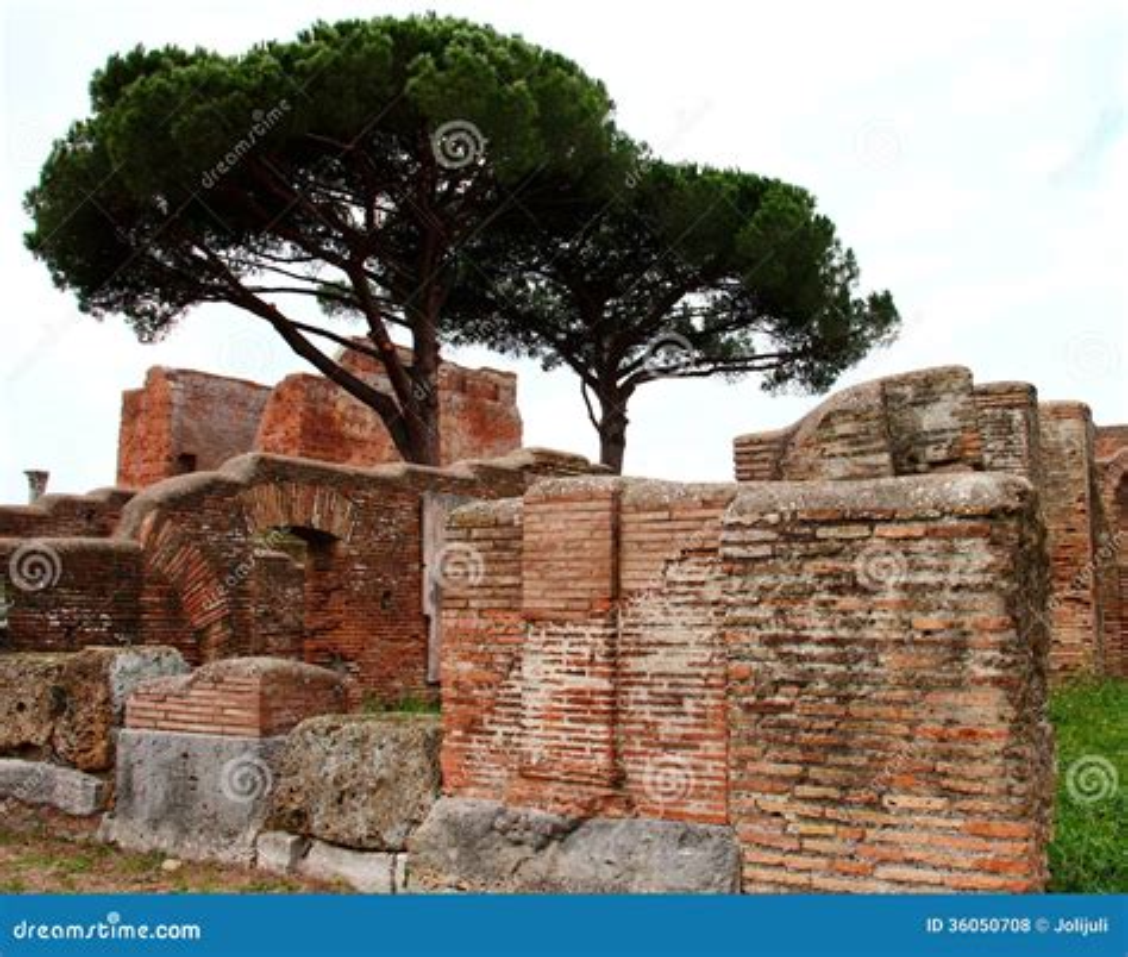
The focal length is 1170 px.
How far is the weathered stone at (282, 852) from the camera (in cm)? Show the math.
Edges: (255, 847), (308, 847)
Real size ≈ 26.1 cm
Size in the image = 308 − 255 = 53 px
Distance from the camera = focal length × real size / size in the image = 1170 × 26.1 / 53 = 576.2 cm
